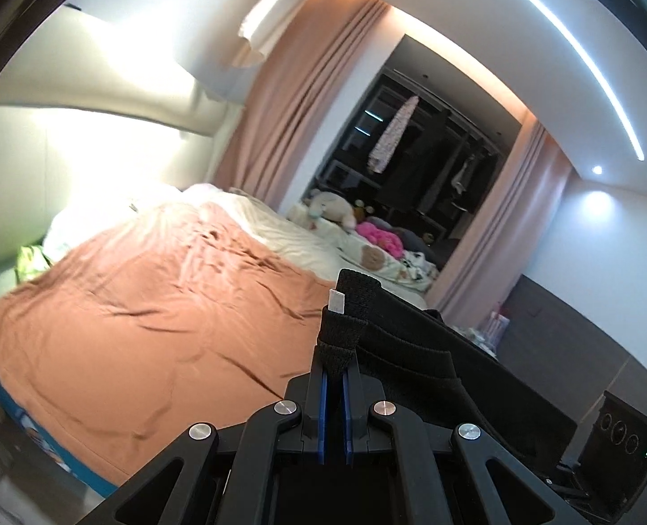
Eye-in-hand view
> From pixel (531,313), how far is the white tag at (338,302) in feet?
7.4
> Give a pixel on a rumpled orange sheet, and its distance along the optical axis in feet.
(151,306), 1.9 ft
